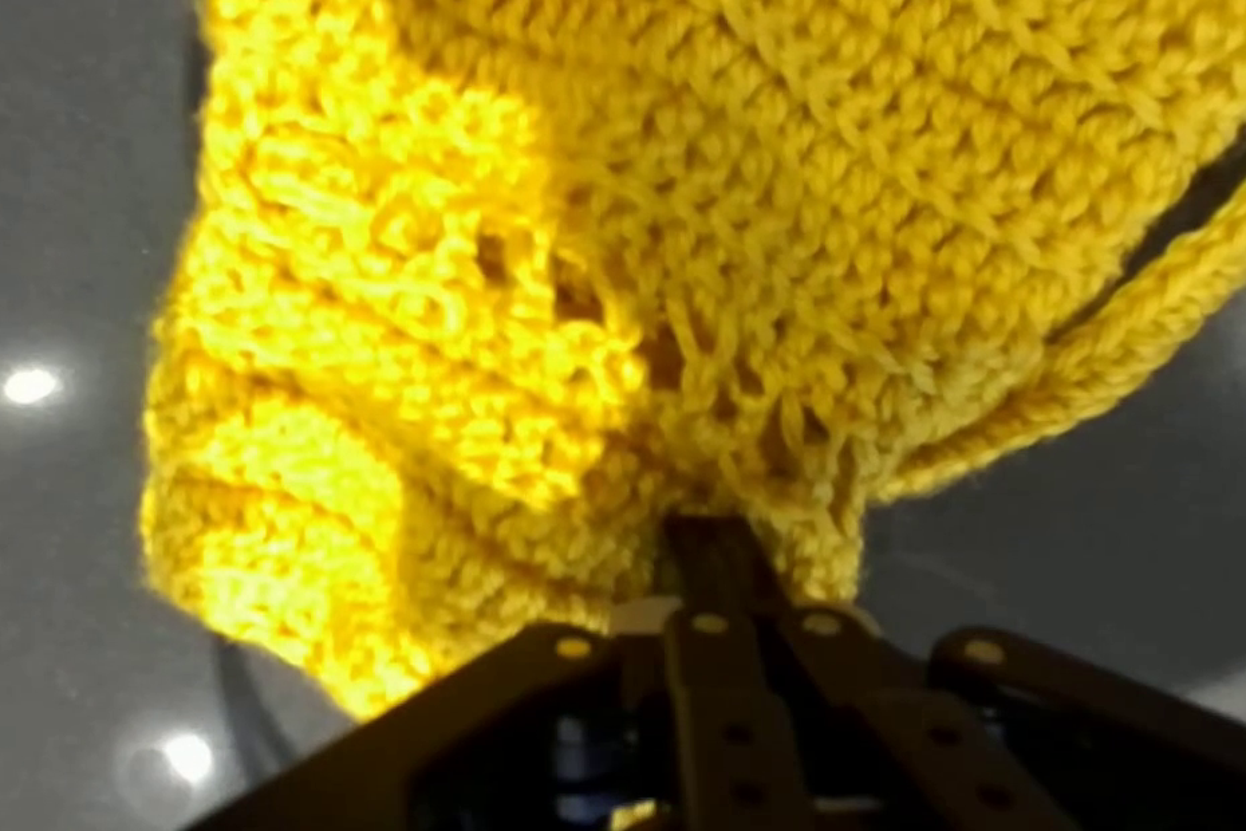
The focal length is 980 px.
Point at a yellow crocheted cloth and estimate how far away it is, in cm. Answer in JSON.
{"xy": [639, 259], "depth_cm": 15.6}
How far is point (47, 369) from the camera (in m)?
0.221
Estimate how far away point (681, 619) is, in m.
0.128
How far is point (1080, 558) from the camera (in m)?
0.180
